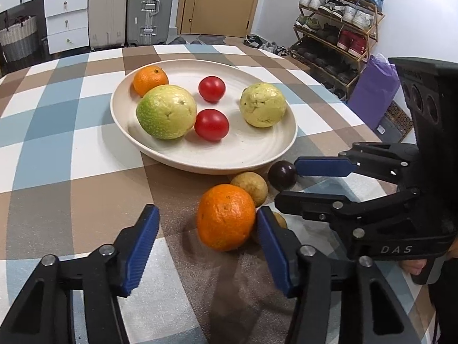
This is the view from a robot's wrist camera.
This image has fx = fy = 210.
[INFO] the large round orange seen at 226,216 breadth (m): 0.034
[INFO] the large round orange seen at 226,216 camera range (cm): 10.7
